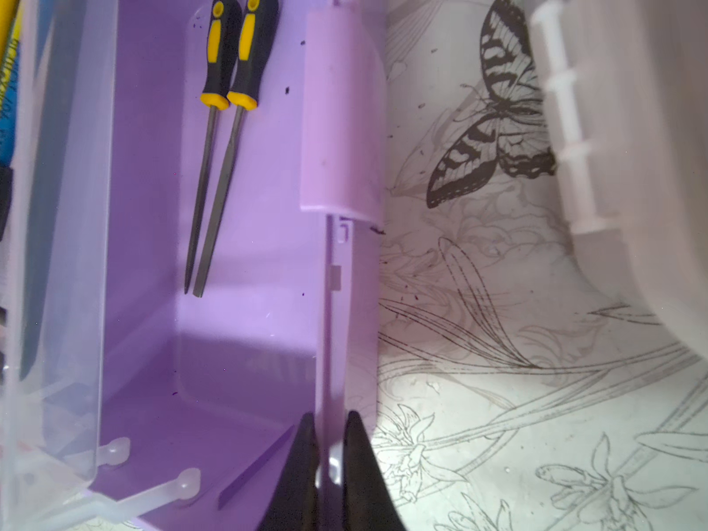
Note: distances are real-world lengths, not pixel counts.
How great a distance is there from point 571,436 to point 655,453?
0.082 feet

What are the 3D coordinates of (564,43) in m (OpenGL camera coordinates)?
(0.048, 0.048, -0.072)

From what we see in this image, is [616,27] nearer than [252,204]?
Yes

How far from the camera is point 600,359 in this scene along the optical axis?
126mm

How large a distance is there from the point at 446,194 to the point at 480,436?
0.338 ft

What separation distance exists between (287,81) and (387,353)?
14.7 centimetres

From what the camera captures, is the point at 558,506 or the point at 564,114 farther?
the point at 558,506

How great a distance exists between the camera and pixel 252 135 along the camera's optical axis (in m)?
0.168

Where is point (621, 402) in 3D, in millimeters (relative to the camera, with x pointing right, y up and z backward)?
(101, -49, -124)

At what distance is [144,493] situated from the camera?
107 millimetres

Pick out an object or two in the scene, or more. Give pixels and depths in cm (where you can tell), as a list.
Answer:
- purple latch [341, 115]: 8.0 cm
- clear inner tray [58, 207]

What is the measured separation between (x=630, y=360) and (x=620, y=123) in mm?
98

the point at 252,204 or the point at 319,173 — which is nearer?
the point at 319,173

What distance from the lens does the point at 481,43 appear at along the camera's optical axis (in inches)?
5.54

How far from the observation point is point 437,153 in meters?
0.146

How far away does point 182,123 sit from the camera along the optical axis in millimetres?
180

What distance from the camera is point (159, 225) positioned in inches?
6.76

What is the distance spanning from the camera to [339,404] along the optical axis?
82 millimetres
